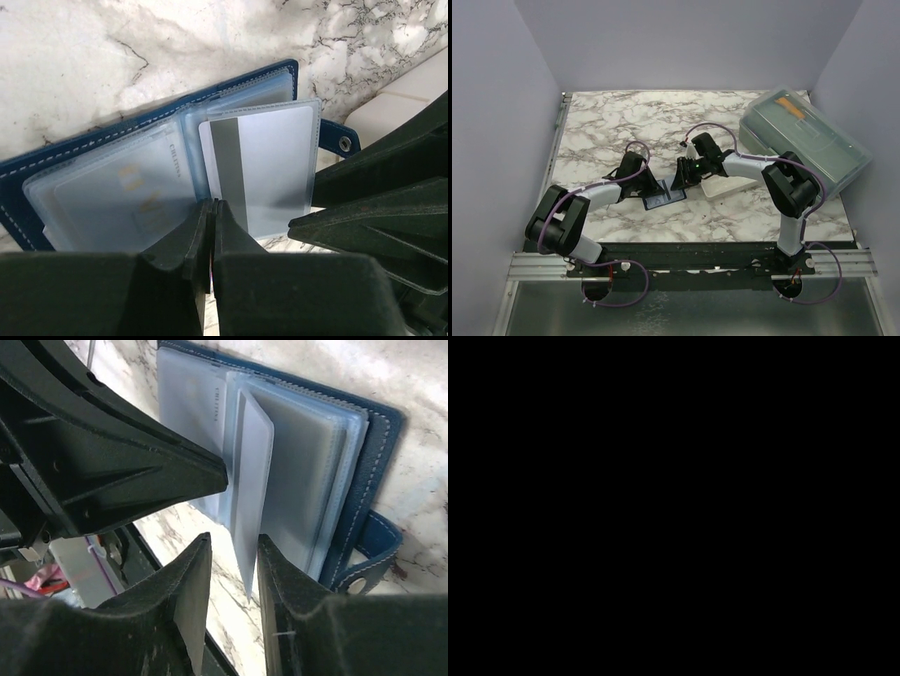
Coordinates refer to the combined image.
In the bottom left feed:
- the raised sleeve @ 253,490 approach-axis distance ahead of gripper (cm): 1.7
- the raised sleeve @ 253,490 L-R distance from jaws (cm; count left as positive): -0.9
